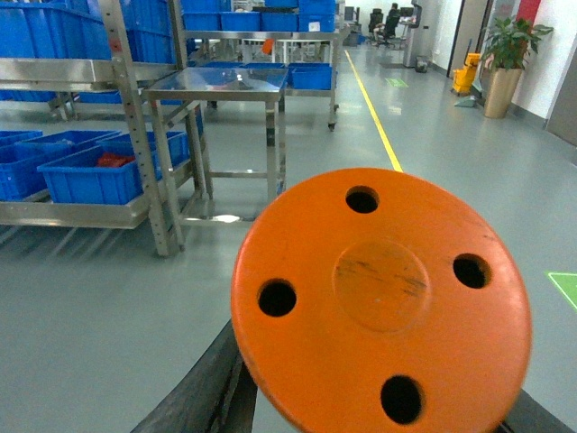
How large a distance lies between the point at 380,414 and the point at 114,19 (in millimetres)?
1501

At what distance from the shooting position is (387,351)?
74 mm

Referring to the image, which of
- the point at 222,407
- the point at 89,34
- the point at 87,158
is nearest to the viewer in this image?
the point at 222,407

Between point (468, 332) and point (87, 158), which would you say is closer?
point (468, 332)

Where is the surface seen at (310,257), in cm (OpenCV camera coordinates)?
(0.3, 0.7, 8.3)

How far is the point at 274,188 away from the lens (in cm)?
160.6

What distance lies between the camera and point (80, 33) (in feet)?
4.094

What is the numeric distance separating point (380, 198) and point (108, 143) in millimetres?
2062

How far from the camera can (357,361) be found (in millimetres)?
73

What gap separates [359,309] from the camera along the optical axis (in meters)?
0.078

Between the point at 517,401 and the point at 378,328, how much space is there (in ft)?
0.103

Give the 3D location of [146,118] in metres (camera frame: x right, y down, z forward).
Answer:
(-0.832, -0.595, 2.016)

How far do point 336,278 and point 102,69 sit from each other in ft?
4.727

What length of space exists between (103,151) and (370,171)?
206.0 cm

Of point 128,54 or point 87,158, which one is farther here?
point 87,158

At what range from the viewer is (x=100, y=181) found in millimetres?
1451

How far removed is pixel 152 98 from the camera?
4.645 ft

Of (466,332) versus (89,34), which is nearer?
(466,332)

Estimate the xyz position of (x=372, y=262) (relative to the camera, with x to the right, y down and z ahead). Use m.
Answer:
(0.017, 0.008, 0.082)

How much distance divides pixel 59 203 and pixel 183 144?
87.7cm

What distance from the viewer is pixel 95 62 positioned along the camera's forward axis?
1192mm

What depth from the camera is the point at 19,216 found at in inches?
59.04

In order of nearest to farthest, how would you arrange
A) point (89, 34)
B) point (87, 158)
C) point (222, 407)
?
point (222, 407) < point (89, 34) < point (87, 158)
